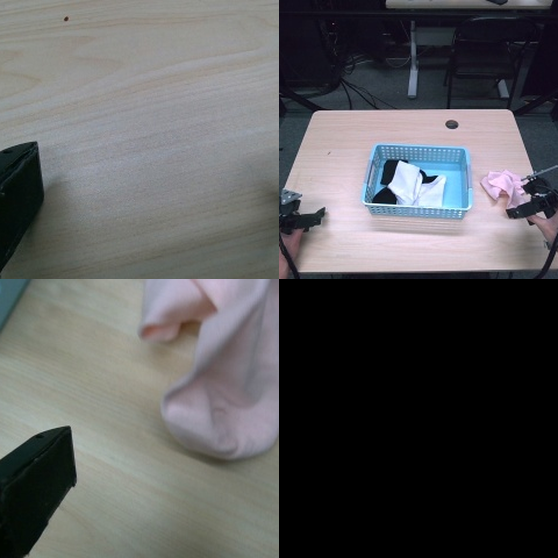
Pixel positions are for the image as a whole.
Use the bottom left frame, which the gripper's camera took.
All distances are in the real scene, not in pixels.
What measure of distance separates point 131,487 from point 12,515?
0.103 metres

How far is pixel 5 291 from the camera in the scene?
0.562 feet

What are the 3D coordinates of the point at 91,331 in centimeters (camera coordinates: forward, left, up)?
(17.2, 3.1, 5.7)

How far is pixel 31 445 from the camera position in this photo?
7.8 centimetres

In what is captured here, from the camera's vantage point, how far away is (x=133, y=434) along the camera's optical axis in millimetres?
162

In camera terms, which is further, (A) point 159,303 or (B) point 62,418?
(B) point 62,418

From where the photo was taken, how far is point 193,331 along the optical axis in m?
0.157

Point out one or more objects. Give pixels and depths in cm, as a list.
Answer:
- sock [242, 390]: 14.8 cm

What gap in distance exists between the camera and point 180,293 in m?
0.141

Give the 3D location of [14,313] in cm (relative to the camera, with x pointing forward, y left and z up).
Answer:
(18.4, 8.4, 7.2)

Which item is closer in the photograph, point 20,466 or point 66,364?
point 20,466

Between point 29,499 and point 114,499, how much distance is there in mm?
99

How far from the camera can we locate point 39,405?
6.97 inches

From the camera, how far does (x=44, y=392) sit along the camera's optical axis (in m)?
0.177

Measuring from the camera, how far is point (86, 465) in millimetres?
167

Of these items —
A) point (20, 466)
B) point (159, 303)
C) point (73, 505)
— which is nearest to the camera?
point (20, 466)

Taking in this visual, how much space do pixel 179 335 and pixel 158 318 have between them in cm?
2.1

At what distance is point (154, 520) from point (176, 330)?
0.388 feet
